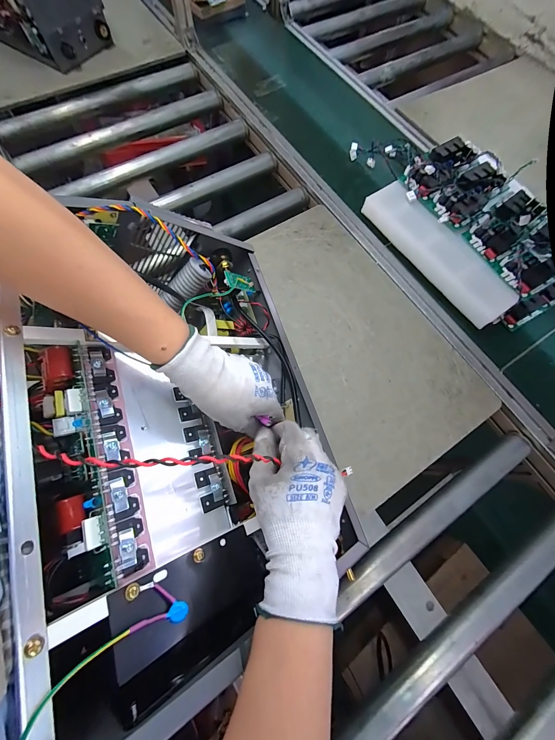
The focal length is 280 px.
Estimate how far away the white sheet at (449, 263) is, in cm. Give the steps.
Opposite edges: (378, 190), (503, 315)
Actual size ~ 36.9 cm
Apparent size = sqrt((503 - 378)**2 + (315 - 190)**2) = 177 px
Depth = focal length * actual size / apparent size = 280 * 36.9 / 177 = 58.4 cm
